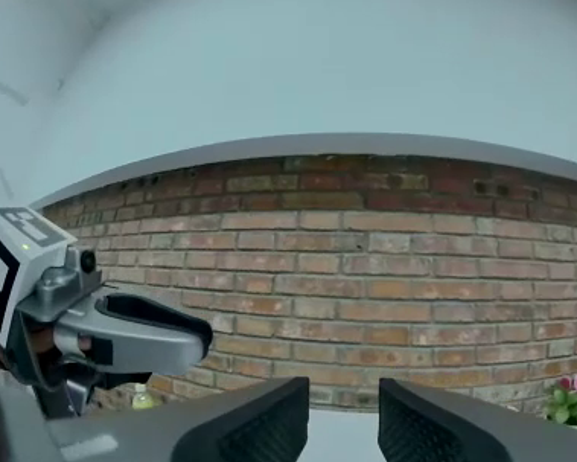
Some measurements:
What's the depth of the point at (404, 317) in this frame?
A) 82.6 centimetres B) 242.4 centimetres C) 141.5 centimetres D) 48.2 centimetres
D)
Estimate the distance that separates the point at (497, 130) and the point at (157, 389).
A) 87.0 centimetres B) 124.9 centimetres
B)
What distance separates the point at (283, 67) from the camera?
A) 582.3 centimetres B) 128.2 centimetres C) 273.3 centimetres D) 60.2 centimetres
D)
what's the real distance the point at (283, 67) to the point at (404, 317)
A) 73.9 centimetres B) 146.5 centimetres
A)
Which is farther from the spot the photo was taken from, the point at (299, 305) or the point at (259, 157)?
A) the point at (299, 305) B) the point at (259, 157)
B)
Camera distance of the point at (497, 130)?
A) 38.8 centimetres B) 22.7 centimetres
A)
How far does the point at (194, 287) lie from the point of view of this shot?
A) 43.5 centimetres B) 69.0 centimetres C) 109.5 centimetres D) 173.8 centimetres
B)
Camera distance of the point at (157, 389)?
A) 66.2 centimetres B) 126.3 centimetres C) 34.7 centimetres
A)
